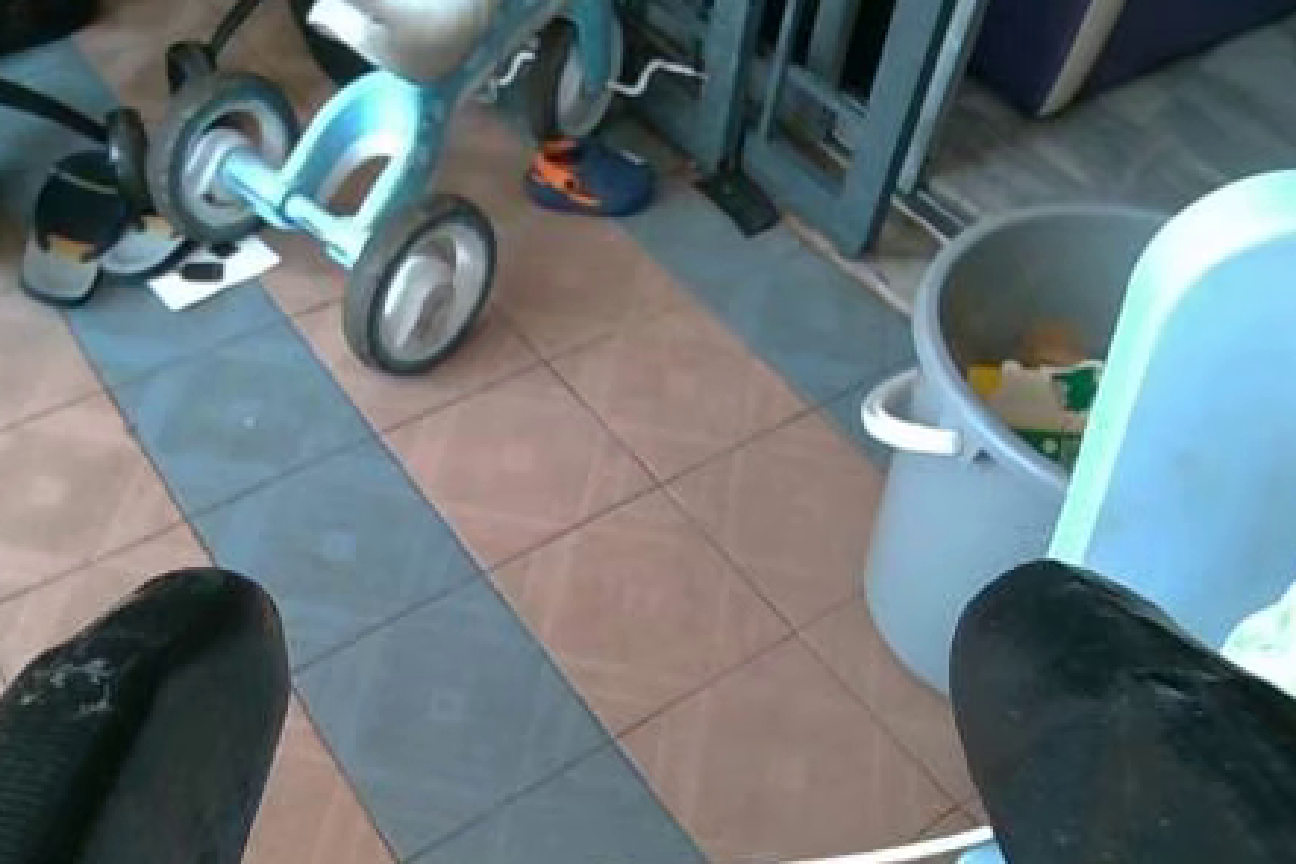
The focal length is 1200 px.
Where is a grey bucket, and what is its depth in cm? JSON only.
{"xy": [971, 498], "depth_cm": 79.5}
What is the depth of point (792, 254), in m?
1.266
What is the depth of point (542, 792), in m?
0.916
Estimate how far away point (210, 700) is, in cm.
8.3
